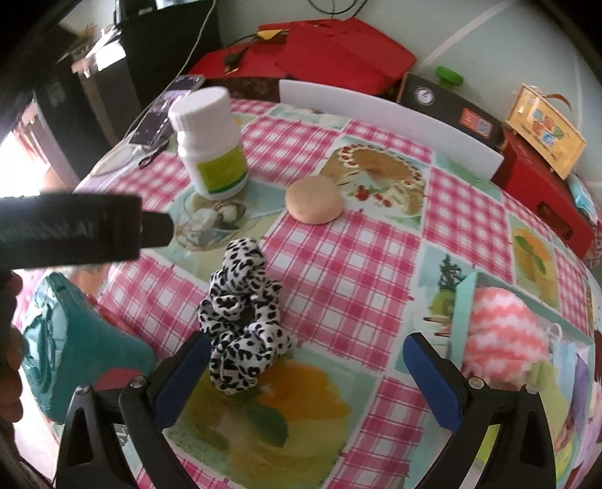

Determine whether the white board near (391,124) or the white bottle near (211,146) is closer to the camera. Depth-wise, of the white board near (391,124) and the white bottle near (211,146), the nearer is the white bottle.
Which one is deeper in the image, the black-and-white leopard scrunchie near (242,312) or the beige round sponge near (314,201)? Between the beige round sponge near (314,201) and the black-and-white leopard scrunchie near (242,312), the object deeper in the scene is the beige round sponge.
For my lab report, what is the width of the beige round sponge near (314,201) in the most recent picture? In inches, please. From the image, the width of the beige round sponge near (314,201) in the most recent picture is estimated at 1.9 in.
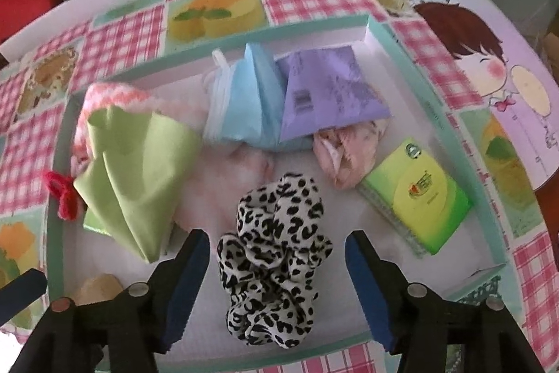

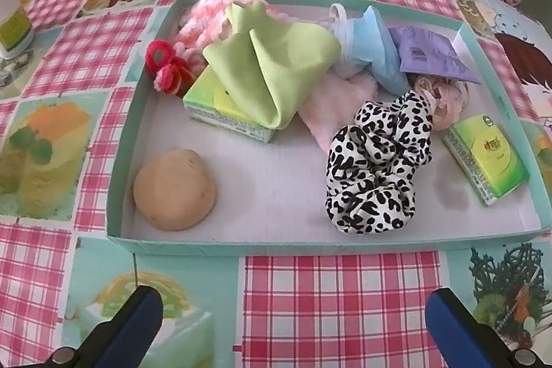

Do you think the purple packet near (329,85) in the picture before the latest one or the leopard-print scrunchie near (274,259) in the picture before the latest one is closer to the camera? The purple packet near (329,85) in the picture before the latest one and the leopard-print scrunchie near (274,259) in the picture before the latest one differ in depth, and the closer of them is the leopard-print scrunchie.
